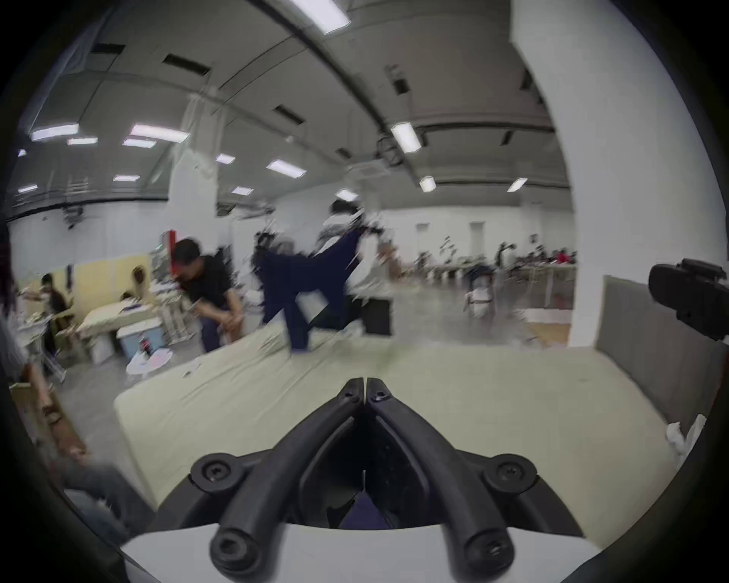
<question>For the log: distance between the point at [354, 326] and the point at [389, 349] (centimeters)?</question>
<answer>46.4 centimeters</answer>
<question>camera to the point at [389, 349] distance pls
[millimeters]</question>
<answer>986 millimeters</answer>
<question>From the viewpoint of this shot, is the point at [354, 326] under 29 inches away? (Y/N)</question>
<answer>N</answer>
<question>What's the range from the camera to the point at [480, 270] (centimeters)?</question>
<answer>272.1 centimeters</answer>
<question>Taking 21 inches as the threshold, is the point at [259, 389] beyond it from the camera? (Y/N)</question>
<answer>Y</answer>
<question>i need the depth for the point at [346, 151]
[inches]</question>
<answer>295.0 inches</answer>
